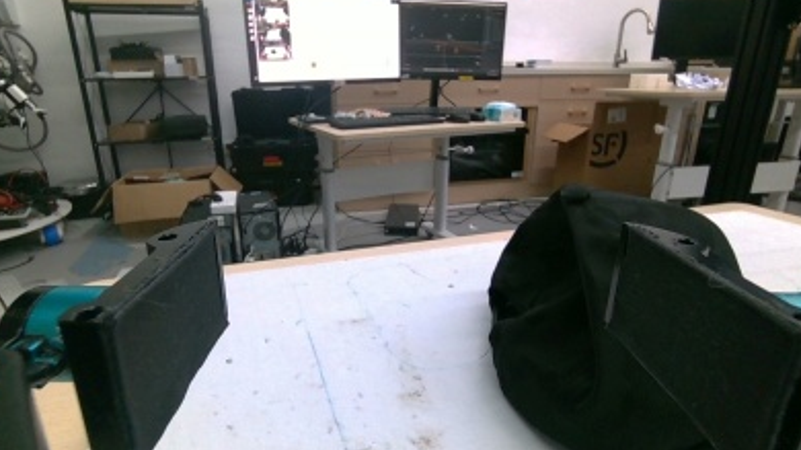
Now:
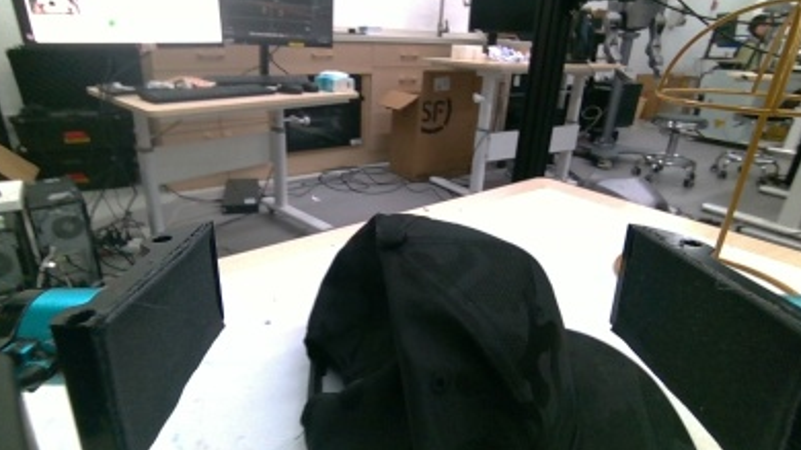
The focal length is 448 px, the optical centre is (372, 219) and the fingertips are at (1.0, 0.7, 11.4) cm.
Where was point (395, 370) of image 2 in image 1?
[577, 294]
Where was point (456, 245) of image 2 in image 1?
[635, 204]
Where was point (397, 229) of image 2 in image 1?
[582, 189]
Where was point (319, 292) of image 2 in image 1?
[501, 257]
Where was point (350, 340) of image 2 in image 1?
[528, 293]
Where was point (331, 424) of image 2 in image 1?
[517, 335]
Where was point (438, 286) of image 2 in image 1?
[618, 228]
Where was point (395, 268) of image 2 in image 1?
[579, 215]
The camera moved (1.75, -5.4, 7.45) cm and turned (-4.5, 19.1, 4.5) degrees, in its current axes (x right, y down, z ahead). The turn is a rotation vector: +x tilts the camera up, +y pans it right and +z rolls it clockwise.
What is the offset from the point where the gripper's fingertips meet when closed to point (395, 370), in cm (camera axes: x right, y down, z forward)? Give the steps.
Match in image 1: (577, 294)
Lens distortion: small
With the camera's turn undone = (577, 294) rotated by (4.5, -19.1, -4.5) degrees = (417, 244)
Disparity in y = 244 − 370 = -126 px
Pixels from centre = 244 − 219 = 25 px
Depth = (focal length × move down − pixels from centre × move ahead) / disparity = (448 × (-5.4) − 25 × 7.45) / (-126) = (-2419.2 − 186.25) / (-126) = -2605.45 / (-126) = 20.7 cm
Right of the camera = (x − centre x) × depth / focal length = (395 − 372) × 20.7 / 448 = 1.1 cm
Down from the camera = (y − centre y) × depth / focal length = (370 − 219) × 20.7 / 448 = 7.0 cm
Offset = (right, down, depth) − fingertips = (1.1, 7.0, 20.7) − (1.0, 0.7, 11.4) = (0.1, 6.3, 9.3) cm
If I closed now, would that point be between the fingertips? no
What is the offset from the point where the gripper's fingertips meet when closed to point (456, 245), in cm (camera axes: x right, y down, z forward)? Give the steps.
Match in image 1: (635, 204)
Lens distortion: small
With the camera's turn undone = (635, 204) rotated by (4.5, -19.1, -4.5) degrees = (460, 159)
Disparity in y = 159 − 245 = -86 px
Pixels from centre = 159 − 219 = -60 px
Depth = (focal length × move down − pixels from centre × move ahead) / disparity = (448 × (-5.4) − (-60) × 7.45) / (-86) = (-2419.2 − (-447)) / (-86) = -1972.2 / (-86) = 22.9 cm
Right of the camera = (x − centre x) × depth / focal length = (456 − 372) × 22.9 / 448 = 4.3 cm
Down from the camera = (y − centre y) × depth / focal length = (245 − 219) × 22.9 / 448 = 1.3 cm
Offset = (right, down, depth) − fingertips = (4.3, 1.3, 22.9) − (1.0, 0.7, 11.4) = (3.3, 0.6, 11.5) cm
If I closed now, would that point be between the fingertips? no
